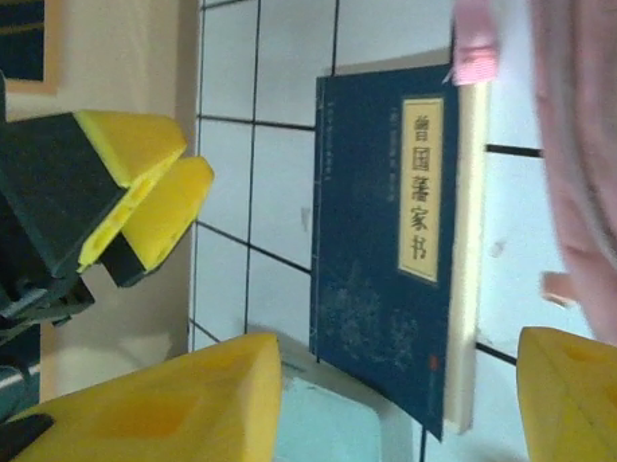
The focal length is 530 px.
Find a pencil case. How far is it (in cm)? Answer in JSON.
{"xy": [344, 434], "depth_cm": 30.9}
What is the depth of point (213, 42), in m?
0.48
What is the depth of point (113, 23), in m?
0.52
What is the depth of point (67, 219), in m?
0.18
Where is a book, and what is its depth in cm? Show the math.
Position in the image: (385, 238)
Endpoints: (392, 400), (403, 69)
Size in the image = √((403 - 392)² + (400 - 69)²) = 331 px
True size ≈ 18.4 cm
Distance = focal length × true size / size in the image = 530 × 18.4 / 331 = 29.5 cm
